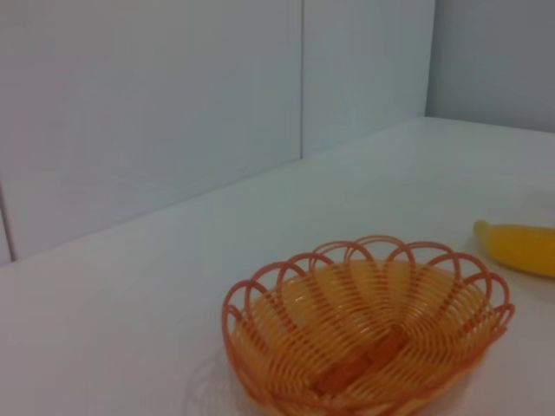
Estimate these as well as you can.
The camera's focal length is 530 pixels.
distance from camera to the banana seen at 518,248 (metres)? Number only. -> 0.40
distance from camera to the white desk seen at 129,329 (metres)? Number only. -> 0.35
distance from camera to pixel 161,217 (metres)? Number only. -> 0.53
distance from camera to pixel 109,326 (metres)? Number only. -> 0.36
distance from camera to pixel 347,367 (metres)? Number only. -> 0.30
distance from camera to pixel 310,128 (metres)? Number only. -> 0.70
